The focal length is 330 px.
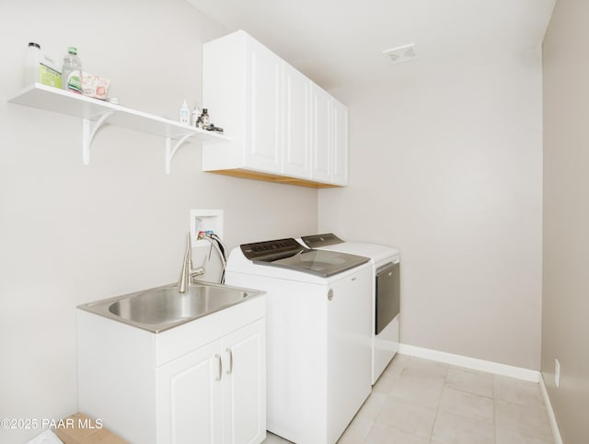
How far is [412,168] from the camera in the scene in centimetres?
288

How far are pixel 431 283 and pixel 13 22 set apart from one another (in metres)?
3.03

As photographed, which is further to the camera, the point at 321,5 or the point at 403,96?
the point at 403,96

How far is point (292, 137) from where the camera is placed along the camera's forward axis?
2.26 m

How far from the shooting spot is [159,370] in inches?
44.9

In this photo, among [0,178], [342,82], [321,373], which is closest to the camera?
[0,178]

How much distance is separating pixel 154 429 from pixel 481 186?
2663mm

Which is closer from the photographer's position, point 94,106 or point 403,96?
point 94,106

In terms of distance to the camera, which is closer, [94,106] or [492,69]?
[94,106]

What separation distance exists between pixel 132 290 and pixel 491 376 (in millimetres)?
2665

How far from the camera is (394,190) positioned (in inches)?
117

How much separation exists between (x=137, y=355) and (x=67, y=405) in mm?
553

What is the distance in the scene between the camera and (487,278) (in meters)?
2.60

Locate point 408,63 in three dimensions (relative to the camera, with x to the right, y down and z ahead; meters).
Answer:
(0.93, -1.30, 2.67)

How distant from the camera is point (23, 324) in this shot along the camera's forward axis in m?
1.26

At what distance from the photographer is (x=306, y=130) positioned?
242cm

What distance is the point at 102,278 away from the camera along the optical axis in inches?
60.0

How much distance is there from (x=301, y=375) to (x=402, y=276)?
5.08 ft

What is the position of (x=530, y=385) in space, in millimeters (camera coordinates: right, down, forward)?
(1744, 1210, 2404)

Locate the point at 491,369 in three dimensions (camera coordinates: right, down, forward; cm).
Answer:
(157, 117, 258)

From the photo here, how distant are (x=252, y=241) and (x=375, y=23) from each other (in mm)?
1701

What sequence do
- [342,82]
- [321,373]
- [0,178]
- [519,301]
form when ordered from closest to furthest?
[0,178] → [321,373] → [519,301] → [342,82]

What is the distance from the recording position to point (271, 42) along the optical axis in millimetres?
2385
